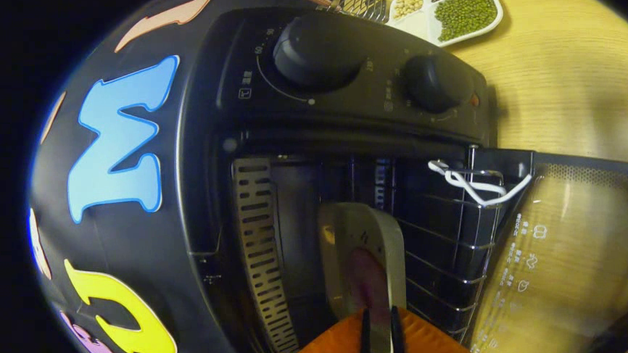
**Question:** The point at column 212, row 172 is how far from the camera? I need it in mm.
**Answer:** That's 79 mm.

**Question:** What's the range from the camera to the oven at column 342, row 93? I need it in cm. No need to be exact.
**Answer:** 9 cm, roughly.

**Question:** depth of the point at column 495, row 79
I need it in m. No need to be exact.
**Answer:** I'd estimate 0.12 m.

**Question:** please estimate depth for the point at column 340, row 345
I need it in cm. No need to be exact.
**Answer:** That's 8 cm.

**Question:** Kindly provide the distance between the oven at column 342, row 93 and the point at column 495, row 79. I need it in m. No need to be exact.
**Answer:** About 0.13 m.

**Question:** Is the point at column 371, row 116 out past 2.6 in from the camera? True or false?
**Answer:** True.

